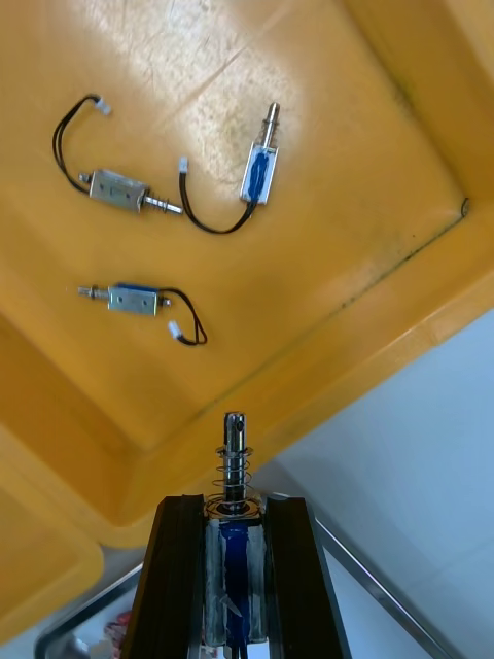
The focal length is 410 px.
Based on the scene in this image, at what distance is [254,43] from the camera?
0.217m

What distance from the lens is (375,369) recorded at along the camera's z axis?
0.195 metres

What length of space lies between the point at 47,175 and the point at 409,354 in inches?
8.77

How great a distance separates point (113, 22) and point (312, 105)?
0.116 m

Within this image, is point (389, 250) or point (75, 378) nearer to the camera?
point (389, 250)

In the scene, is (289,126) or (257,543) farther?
(289,126)

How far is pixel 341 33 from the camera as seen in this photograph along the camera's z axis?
0.707 feet

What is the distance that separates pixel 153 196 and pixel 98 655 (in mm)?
375

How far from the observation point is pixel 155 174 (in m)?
0.236

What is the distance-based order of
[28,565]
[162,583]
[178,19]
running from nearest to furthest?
[162,583]
[178,19]
[28,565]

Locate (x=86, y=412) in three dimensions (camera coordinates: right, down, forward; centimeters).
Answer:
(-10.0, 6.2, 26.8)

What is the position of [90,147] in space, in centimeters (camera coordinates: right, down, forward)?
(-8.5, -9.9, 23.1)

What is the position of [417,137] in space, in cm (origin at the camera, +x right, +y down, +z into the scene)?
(10.3, -10.4, 23.0)

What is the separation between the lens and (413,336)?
191 millimetres

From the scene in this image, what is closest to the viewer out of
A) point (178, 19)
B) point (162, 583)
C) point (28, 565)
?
point (162, 583)

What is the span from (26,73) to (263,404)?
8.91 inches

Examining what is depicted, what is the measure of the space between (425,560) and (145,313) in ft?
0.959

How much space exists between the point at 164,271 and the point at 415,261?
15.2 cm

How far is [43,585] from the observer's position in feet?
0.775

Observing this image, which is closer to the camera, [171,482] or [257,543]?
[257,543]

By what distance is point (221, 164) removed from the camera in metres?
0.234

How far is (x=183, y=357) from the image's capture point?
26.7cm

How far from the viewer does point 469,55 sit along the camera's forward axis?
0.567ft
